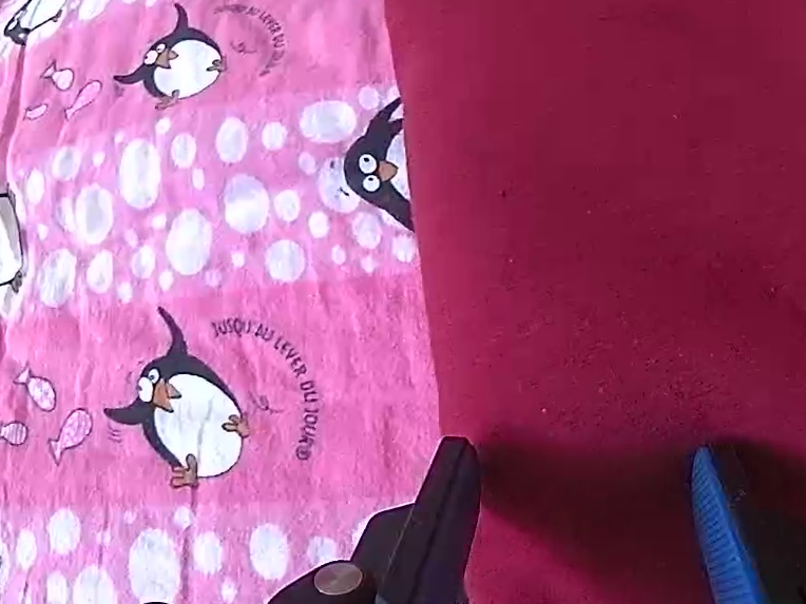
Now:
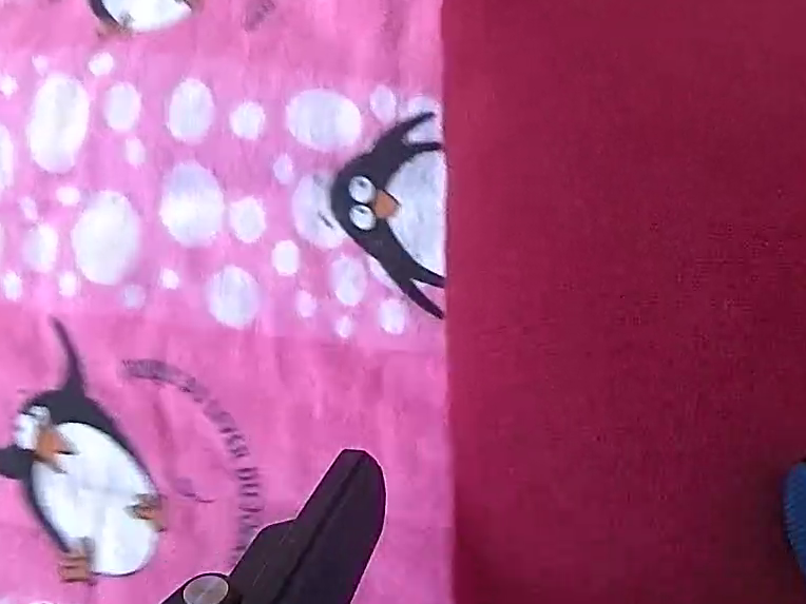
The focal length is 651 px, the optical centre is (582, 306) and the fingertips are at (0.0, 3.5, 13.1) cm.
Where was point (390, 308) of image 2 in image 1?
[401, 243]
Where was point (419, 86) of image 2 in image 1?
[394, 79]
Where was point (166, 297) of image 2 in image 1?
[236, 273]
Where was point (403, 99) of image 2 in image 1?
[384, 91]
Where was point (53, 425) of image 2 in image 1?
[164, 381]
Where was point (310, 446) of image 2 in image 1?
[352, 358]
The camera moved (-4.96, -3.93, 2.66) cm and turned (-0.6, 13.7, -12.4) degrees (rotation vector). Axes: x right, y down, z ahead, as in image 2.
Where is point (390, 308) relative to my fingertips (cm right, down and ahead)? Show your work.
Same point in image 1: (401, 243)
Lens distortion: small
Corrected for the turn = (401, 243) rotated by (0.6, -13.7, 12.4) degrees = (240, 170)
Disparity in x = 240 − 390 = -150 px
Pixels from centre = 240 − 582 = -342 px
Depth = (focal length × move right − pixels from centre × move ahead) ÷ disparity = (651 × (-4.96) − (-342) × 2.66) ÷ (-150) = (-3228.96 − (-909.72)) ÷ (-150) = -2319.24 ÷ (-150) = 15.5 cm
Right of the camera = (x − centre x) × depth ÷ focal length = (390 − 582) × 15.5 ÷ 651 = -4.6 cm
Down from the camera = (y − centre y) × depth ÷ focal length = (308 − 306) × 15.5 ÷ 651 = 0.0 cm
From the fingertips = (right, down, depth) − fingertips = (-4.6, 0.0, 15.5) − (0.0, 3.5, 13.1) = (-4.6, -3.5, 2.4) cm
Between the fingers? no
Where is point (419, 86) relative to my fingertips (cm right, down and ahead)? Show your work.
Same point in image 1: (394, 79)
Lens distortion: noticeable, but triangulation still works here
Corrected for the turn = (394, 79) rotated by (0.6, -13.7, 12.4) degrees = (272, -7)
Disparity in x = 272 − 419 = -147 px
Pixels from centre = 272 − 582 = -310 px
Depth = (focal length × move right − pixels from centre × move ahead) ÷ disparity = (651 × (-4.96) − (-310) × 2.66) ÷ (-147) = (-3228.96 − (-824.6)) ÷ (-147) = -2404.36 ÷ (-147) = 16.4 cm
Right of the camera ≈ -4.3 cm
Down from the camera ≈ -5.9 cm
From the fingertips = (right, down, depth) − fingertips = (-4.3, -5.9, 16.4) − (0.0, 3.5, 13.1) = (-4.3, -9.4, 3.3) cm
Between the fingers? no
